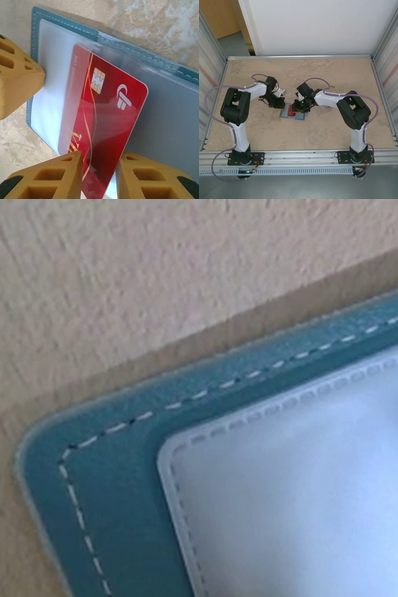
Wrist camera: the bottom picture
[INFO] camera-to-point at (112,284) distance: 72 millimetres
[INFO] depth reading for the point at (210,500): 80 millimetres
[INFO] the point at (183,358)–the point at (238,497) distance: 17 millimetres
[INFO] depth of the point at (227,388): 78 millimetres
